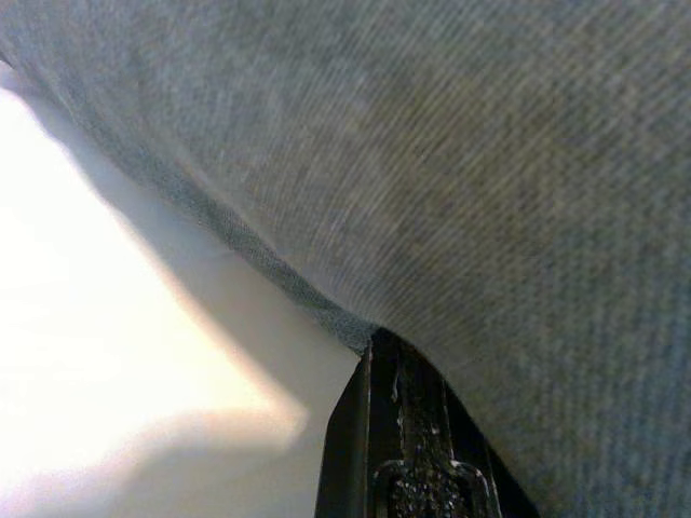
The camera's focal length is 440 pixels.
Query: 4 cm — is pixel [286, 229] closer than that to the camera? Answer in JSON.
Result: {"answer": false}
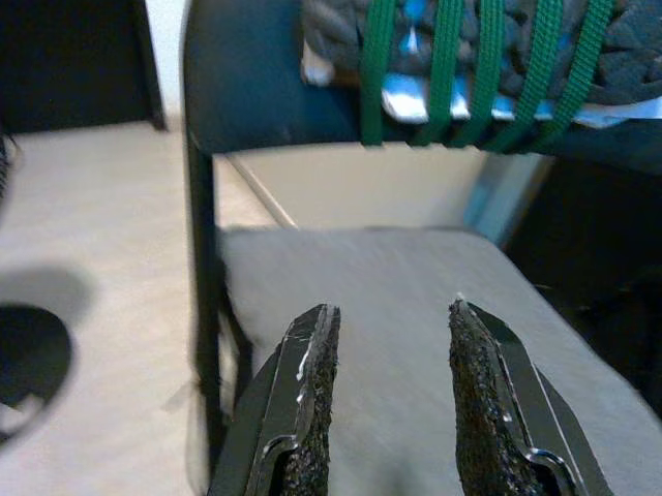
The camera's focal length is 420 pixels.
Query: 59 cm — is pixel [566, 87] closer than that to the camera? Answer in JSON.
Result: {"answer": true}
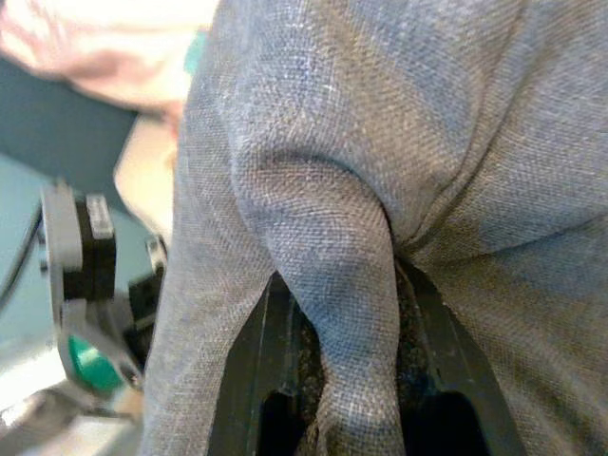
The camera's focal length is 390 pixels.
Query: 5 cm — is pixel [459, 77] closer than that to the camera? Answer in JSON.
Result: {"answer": false}
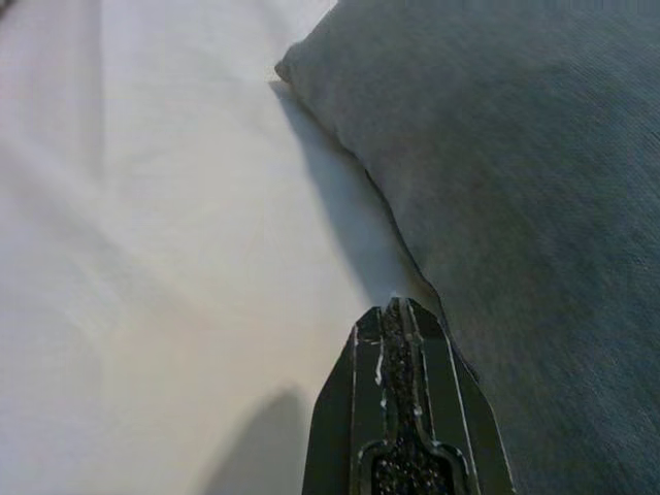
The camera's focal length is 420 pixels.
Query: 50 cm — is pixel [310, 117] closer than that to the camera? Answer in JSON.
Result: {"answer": true}
